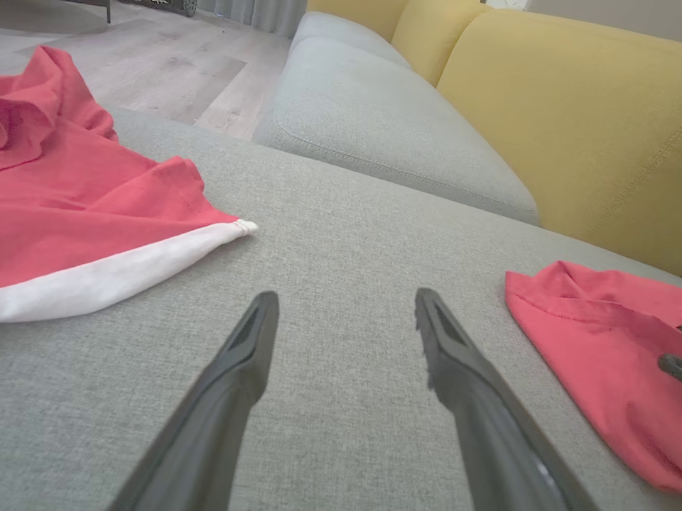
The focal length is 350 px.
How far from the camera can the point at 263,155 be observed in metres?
0.38

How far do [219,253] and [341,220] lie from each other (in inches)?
4.46

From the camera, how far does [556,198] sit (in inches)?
27.63

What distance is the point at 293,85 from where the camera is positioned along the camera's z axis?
0.75 m

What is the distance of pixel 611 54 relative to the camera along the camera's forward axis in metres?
0.68

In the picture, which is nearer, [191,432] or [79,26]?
[191,432]

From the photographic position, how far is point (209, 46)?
7.017 feet

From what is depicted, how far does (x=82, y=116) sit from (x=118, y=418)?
0.23m

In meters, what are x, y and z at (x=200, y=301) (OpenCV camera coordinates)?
(-0.078, 0.026, 0.194)

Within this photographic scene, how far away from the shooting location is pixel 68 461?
126 millimetres

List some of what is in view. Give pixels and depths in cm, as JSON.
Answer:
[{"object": "yellow cushion", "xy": [600, 128], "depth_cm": 64.0}, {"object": "garment", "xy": [600, 333], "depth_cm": 24.0}, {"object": "grey cushion", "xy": [373, 121], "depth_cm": 64.7}]

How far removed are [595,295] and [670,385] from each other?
7.7 cm

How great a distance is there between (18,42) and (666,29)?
218.6 cm

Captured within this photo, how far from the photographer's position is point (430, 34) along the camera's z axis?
66.16 inches

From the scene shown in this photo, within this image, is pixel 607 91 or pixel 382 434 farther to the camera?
pixel 607 91

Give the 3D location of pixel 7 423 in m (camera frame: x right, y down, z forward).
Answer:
(-0.130, 0.066, 0.128)

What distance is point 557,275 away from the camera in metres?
0.28

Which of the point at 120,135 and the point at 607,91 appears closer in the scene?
the point at 120,135
